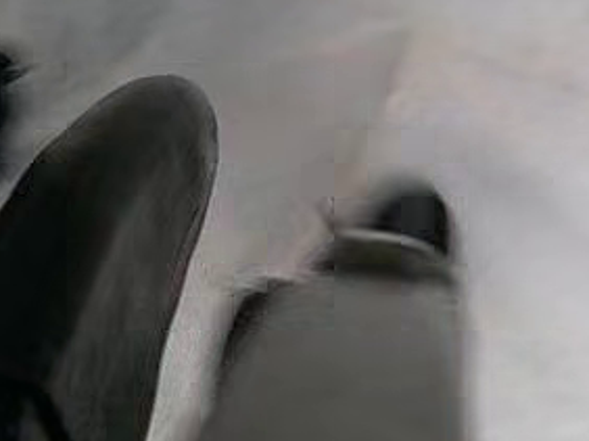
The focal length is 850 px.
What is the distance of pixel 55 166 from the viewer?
0.076 meters

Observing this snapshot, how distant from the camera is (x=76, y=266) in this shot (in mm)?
66

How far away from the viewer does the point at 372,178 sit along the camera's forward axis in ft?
2.008

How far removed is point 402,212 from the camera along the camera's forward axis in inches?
23.52

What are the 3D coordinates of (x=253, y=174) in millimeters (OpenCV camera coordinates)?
(-29, -35, 630)

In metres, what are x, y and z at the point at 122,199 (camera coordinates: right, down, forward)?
(-0.015, -0.002, 0.074)

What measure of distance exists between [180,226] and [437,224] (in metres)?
0.517

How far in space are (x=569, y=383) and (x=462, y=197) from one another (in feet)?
0.494

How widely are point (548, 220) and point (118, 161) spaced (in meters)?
0.548

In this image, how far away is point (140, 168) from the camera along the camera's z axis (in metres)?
0.079

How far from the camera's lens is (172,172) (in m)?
0.086

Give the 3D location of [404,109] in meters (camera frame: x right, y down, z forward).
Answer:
(0.080, -0.081, 0.602)

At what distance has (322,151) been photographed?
24.32 inches

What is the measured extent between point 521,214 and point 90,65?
13.45 inches

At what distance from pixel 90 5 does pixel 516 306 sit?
39.0 cm

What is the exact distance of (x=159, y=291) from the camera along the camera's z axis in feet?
0.271

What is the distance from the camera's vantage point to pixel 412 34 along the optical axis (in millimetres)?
595

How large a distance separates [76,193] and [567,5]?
0.561 m
